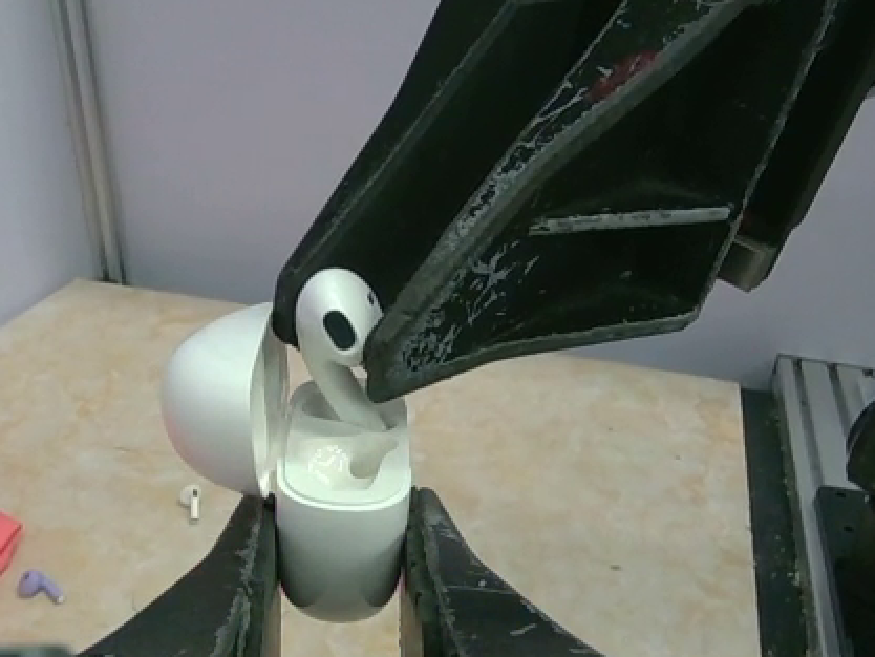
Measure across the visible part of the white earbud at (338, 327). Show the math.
True span ~ 2.3 cm
Edges: (336, 269), (342, 420)
Apparent span = sqrt((342 - 336)**2 + (420 - 269)**2) = 151 px
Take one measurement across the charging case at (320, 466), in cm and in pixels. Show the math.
True span ~ 4.7 cm
Edges: (213, 324), (399, 570)
Apparent span = sqrt((399 - 213)**2 + (570 - 324)**2) = 308 px
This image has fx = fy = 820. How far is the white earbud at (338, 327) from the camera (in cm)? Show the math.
Depth = focal length * true span / apparent span = 820 * 2.3 / 151 = 12.5 cm
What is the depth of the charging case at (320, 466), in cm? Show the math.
Depth = focal length * true span / apparent span = 820 * 4.7 / 308 = 12.5 cm
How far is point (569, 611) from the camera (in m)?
0.498
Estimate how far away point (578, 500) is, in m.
0.589
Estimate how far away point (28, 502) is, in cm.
58.9
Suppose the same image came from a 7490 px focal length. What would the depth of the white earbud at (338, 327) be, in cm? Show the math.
Depth = focal length * true span / apparent span = 7490 * 2.3 / 151 = 114.1 cm
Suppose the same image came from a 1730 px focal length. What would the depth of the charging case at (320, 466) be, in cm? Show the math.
Depth = focal length * true span / apparent span = 1730 * 4.7 / 308 = 26.4 cm
